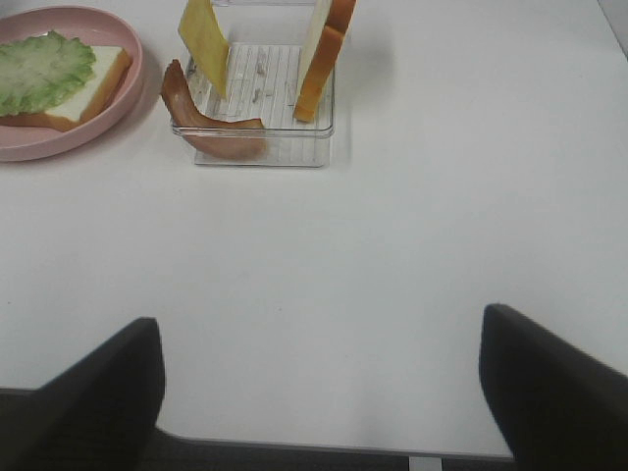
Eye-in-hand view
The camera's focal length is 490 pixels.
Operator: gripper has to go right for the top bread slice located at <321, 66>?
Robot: yes
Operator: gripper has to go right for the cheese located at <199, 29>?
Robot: no
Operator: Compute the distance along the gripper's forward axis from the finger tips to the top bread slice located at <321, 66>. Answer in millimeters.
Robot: 325 millimetres
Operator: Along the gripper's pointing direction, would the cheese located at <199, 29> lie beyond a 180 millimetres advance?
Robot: yes
